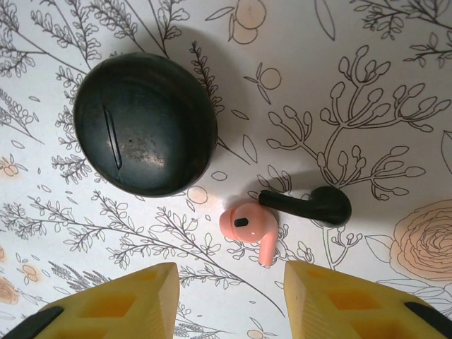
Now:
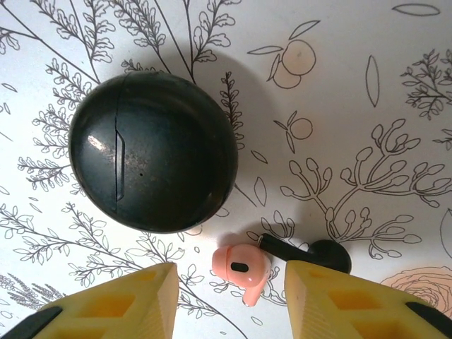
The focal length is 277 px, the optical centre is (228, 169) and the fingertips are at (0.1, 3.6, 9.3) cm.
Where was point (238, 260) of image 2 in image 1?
[239, 216]
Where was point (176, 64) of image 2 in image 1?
[150, 46]
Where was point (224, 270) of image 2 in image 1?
[231, 230]
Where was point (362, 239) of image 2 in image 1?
[362, 181]
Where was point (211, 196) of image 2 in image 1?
[196, 155]
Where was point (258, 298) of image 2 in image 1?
[275, 259]
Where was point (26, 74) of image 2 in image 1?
[43, 85]
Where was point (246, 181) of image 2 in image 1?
[234, 141]
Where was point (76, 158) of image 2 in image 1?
[81, 139]
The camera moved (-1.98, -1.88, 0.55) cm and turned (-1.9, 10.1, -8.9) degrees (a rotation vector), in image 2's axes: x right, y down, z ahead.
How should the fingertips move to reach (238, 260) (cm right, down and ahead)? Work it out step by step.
In image 1: (239, 216)
Lens distortion: small
With the camera's turn undone = (239, 216) rotated by (1.9, -10.1, 8.9) degrees = (183, 204)
Shift in y = 204 - 260 = -56 px
Pixels from centre = 204 - 169 = 35 px
Depth = (focal length * move down - pixels from centre * move ahead) / shift = (277 * (-1.88) - 35 * 0.55) / (-56) = (-520.76 - 19.25) / (-56) = -540.01 / (-56) = 9.6 cm
Right of the camera = (x - centre x) * depth / focal length = (238 - 228) * 9.6 / 277 = 0.3 cm
Down from the camera = (y - centre y) * depth / focal length = (260 - 169) * 9.6 / 277 = 3.2 cm
Offset = (right, down, depth) - fingertips = (0.3, 3.2, 9.6) - (0.1, 3.6, 9.3) = (0.2, -0.4, 0.3) cm
Is that point where the fingertips would close? yes
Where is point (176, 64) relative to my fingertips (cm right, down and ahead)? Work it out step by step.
In image 1: (150, 46)
Lens distortion: small
With the camera's turn undone = (150, 46) rotated by (1.9, -10.1, 8.9) degrees = (115, 11)
Shift in x = 115 - 176 = -61 px
Pixels from centre = 115 - 228 = -113 px
Depth = (focal length * move right - pixels from centre * move ahead) / shift = (277 * (-1.98) - (-113) * 0.55) / (-61) = (-548.46 - (-62.15)) / (-61) = -486.31 / (-61) = 8.0 cm
Right of the camera = (x - centre x) * depth / focal length = (176 - 228) * 8.0 / 277 = -1.5 cm
Down from the camera = (y - centre y) * depth / focal length = (64 - 169) * 8.0 / 277 = -3.0 cm
Offset = (right, down, depth) - fingertips = (-1.5, -3.0, 8.0) - (0.1, 3.6, 9.3) = (-1.6, -6.6, -1.3) cm
Is that point where the fingertips would close? no
